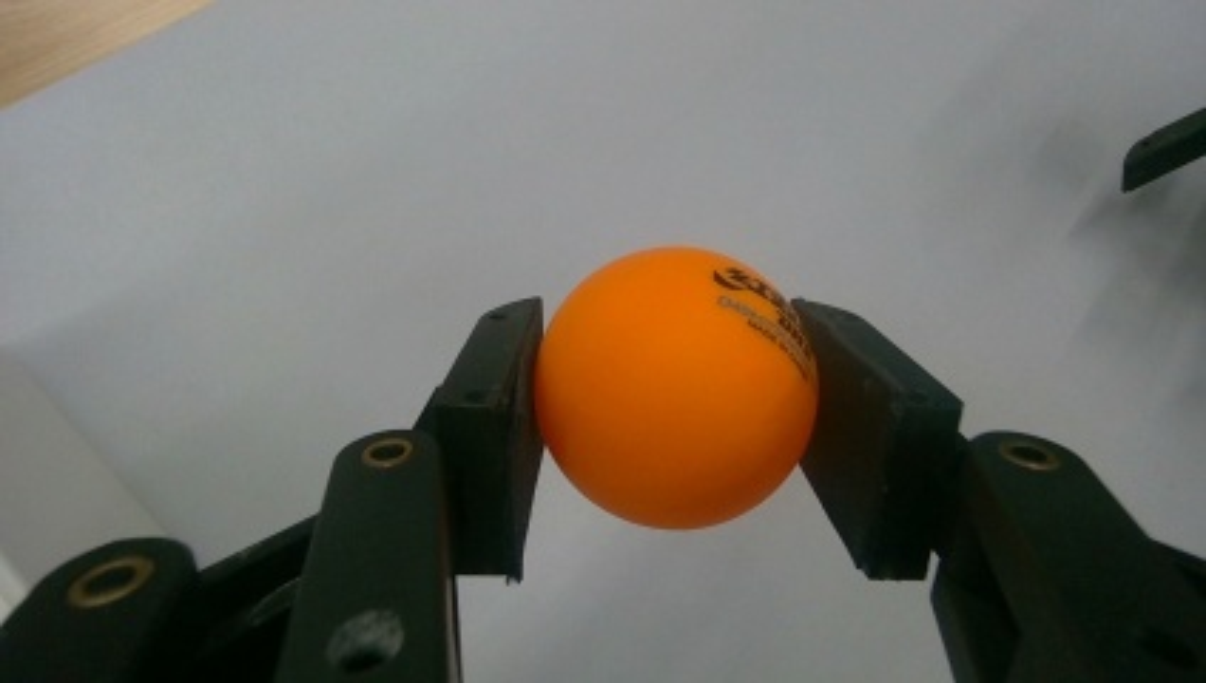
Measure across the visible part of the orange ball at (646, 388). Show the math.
Real size ≈ 4.0 cm
Edges: (536, 388), (817, 388)
Size in pixels = 817 - 536 = 281 px
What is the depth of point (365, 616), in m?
0.049
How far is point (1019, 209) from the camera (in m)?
0.289
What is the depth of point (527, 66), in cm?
29.0
